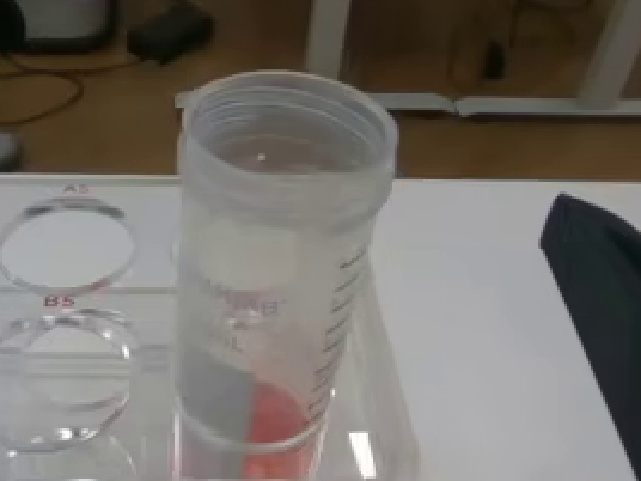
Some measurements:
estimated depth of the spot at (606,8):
2.2 m
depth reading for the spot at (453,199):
0.3 m
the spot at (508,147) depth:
1.7 m
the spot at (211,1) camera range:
2.0 m
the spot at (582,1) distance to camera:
2.3 m
